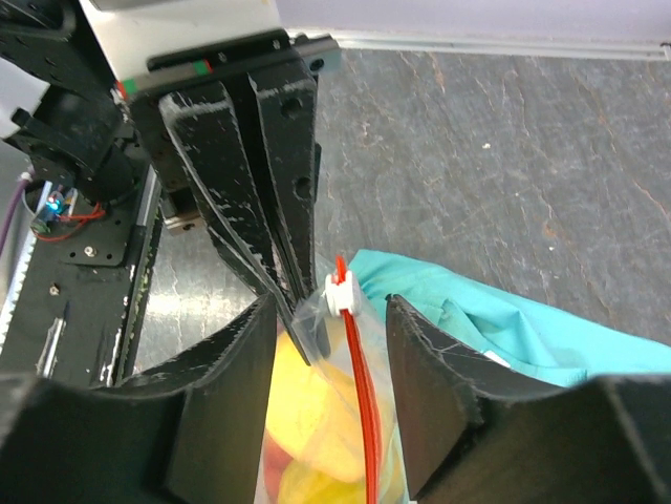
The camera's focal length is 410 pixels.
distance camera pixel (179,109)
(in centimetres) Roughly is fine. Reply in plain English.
It's about 13 cm away.
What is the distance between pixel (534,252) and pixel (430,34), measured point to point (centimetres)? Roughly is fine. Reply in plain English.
Roughly 34 cm.
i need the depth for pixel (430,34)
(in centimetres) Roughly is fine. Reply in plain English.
Approximately 57 cm.
